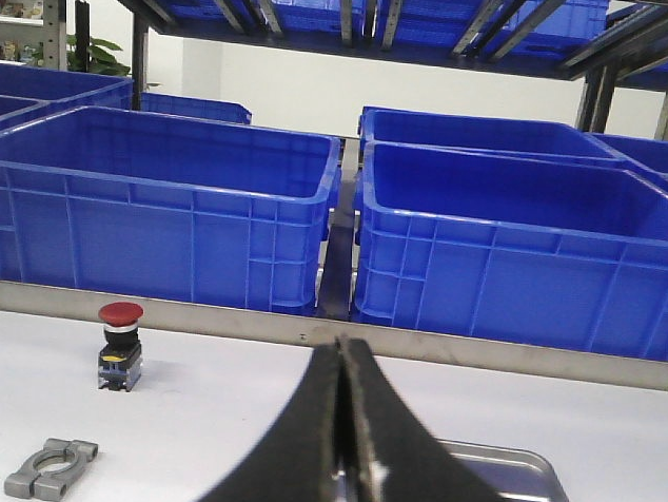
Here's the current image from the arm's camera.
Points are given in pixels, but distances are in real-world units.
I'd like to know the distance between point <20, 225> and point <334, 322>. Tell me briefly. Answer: The estimated distance from point <334, 322> to point <20, 225> is 372 millimeters.
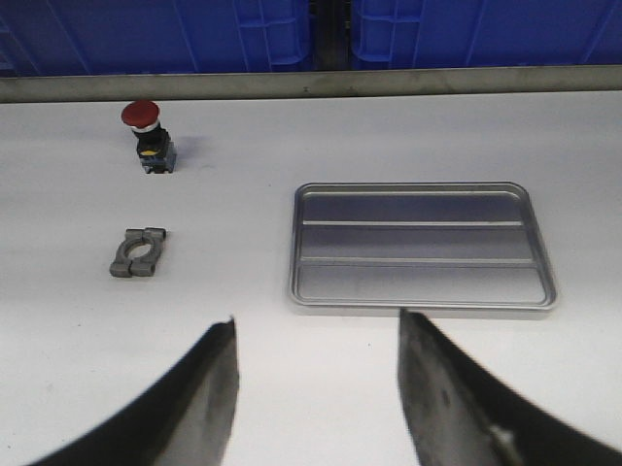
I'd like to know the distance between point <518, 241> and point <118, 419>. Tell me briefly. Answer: The estimated distance from point <118, 419> to point <518, 241> is 442 millimeters.
